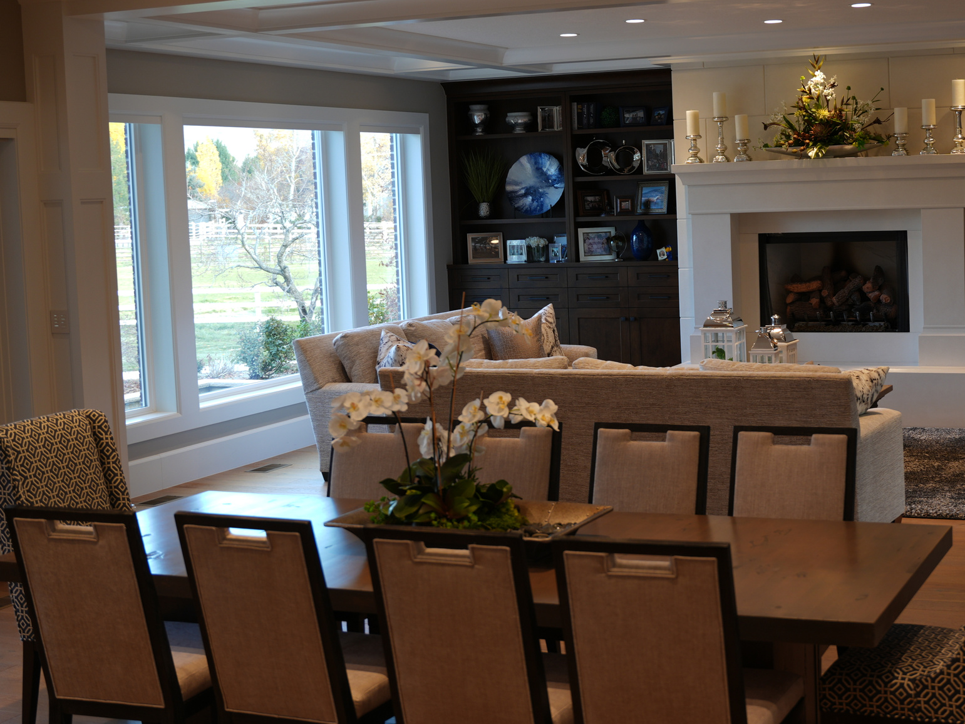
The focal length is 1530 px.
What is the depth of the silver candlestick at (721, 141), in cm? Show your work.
Edge pixels: (718, 115), (721, 163)
True span ≈ 36.3 cm
Span in pixels = √((721 − 718)² + (163 − 115)²) = 48 px
Distance from the camera = focal length × true span / span in pixels = 1530 × 36.3 / 48 = 1157.1 cm
